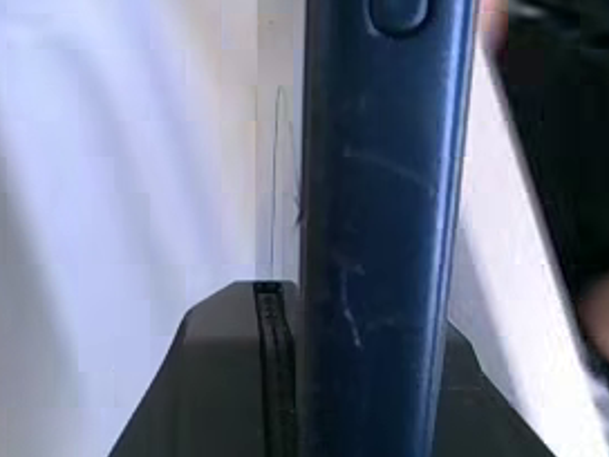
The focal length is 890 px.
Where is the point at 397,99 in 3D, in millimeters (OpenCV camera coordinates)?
(6, -8, 59)

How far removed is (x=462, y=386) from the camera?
0.076 m

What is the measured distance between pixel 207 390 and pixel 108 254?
0.149 m

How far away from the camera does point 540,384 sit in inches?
19.42

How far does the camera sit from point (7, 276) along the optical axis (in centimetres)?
18.5

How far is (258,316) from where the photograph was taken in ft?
0.264

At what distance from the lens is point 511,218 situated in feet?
1.743

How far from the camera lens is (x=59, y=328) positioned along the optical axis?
195 mm

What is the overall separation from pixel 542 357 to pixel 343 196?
47.9 cm

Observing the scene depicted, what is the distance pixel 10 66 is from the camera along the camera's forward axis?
20.2 cm

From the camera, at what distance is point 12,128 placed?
0.198m

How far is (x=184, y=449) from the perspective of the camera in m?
0.067

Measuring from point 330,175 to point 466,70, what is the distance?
12 millimetres

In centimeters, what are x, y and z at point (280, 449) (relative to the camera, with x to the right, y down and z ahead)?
(-0.2, 1.7, 6.8)

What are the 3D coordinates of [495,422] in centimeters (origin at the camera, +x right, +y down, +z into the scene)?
(1.5, 1.6, 7.3)
